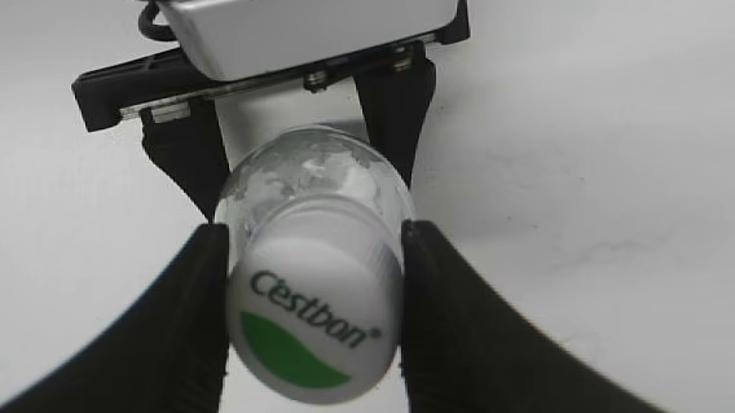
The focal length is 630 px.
Q1. Measure the width of the white cap at pixel (313,312) from the image.
A1. Around 1.1 inches

Q2. What's the spatial distance between the white cap at pixel (313,312) and the bottle at pixel (313,206)?
A2. Around 0.8 inches

